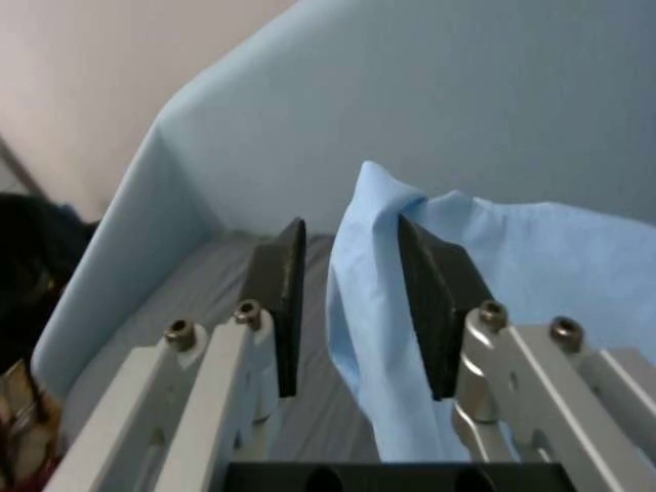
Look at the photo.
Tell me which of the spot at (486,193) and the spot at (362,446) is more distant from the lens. the spot at (486,193)
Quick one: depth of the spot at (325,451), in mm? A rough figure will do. 398mm
